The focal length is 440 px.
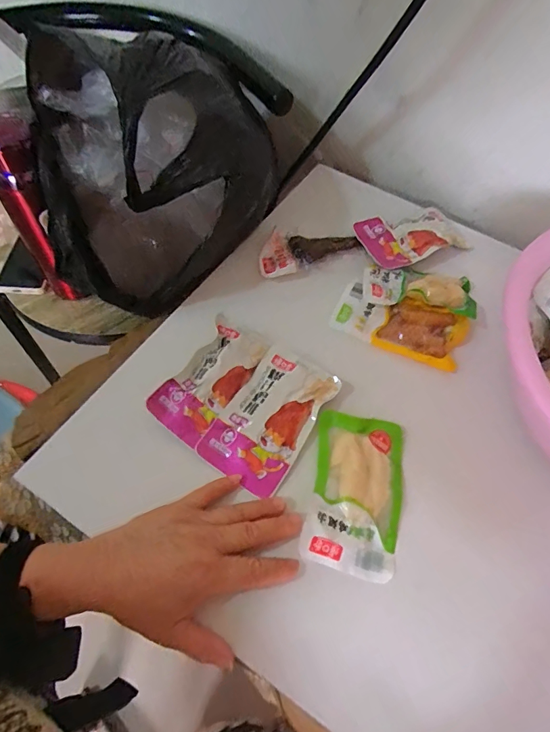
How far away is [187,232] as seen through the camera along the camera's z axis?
50.4 centimetres

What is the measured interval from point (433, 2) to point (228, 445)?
46.3 centimetres

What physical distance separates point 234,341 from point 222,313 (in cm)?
3.9

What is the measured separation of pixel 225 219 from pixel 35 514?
0.35m

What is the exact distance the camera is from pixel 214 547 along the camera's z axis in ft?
1.09

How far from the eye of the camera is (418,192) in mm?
600

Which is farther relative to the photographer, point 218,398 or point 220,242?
point 220,242

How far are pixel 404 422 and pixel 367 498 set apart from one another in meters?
0.09

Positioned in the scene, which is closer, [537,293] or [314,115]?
[537,293]

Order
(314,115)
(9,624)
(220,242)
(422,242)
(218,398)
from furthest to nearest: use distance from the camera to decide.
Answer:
(314,115) → (422,242) → (220,242) → (218,398) → (9,624)

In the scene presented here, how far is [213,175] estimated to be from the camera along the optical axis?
43.5cm

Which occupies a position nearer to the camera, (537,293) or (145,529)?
(145,529)

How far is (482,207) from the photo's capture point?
56.5 cm

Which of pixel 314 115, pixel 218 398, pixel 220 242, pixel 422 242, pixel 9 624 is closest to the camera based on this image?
pixel 9 624

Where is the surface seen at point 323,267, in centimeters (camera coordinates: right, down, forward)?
(5.7, -11.4, 51.0)

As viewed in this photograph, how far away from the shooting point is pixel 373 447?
0.40 m

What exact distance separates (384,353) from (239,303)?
0.16 m

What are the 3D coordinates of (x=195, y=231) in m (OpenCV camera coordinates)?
(-0.092, -0.156, 0.505)

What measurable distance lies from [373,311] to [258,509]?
0.813 feet

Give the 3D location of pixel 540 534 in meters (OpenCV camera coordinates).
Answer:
(0.216, 0.138, 0.358)

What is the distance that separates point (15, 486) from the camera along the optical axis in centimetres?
43.1

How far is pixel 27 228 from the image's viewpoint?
51.0 cm

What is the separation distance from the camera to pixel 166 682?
2.287 ft
